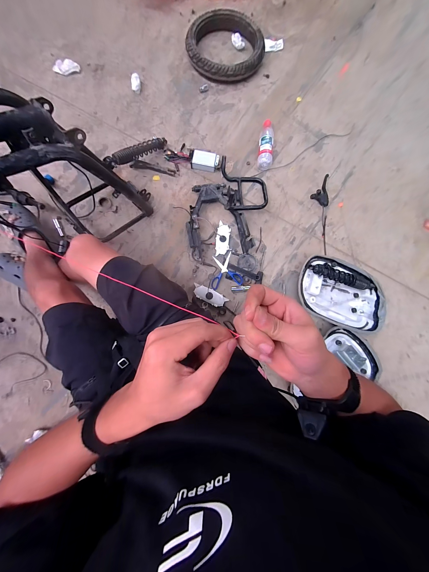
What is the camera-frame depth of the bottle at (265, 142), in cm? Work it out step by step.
Edges: (267, 119), (264, 170)
Actual span across the view ≈ 22.8 cm
Span in pixels = √((267 − 264)² + (170 − 119)²) = 51 px
Focal length ≈ 200 px
Distance = focal length × actual span ÷ span in pixels = 200 × 22.8 ÷ 51 = 89.4 cm
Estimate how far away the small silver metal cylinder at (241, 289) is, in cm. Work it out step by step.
Edges: (230, 289), (250, 288)
Actual span across the view ≈ 8.0 cm
Span in pixels = √((250 − 230)² + (289 − 288)²) = 20 px
Distance = focal length × actual span ÷ span in pixels = 200 × 8.0 ÷ 20 = 80.0 cm
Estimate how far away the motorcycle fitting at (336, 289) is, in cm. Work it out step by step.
Edges: (299, 275), (385, 314)
Actual span across the view ≈ 37.2 cm
Span in pixels = √((385 − 299)² + (314 − 275)²) = 94 px
Distance = focal length × actual span ÷ span in pixels = 200 × 37.2 ÷ 94 = 79.1 cm
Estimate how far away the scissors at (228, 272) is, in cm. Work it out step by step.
Edges: (230, 250), (215, 290)
Actual span across the view ≈ 17.3 cm
Span in pixels = √((230 − 215)² + (290 − 250)²) = 43 px
Distance = focal length × actual span ÷ span in pixels = 200 × 17.3 ÷ 43 = 80.5 cm
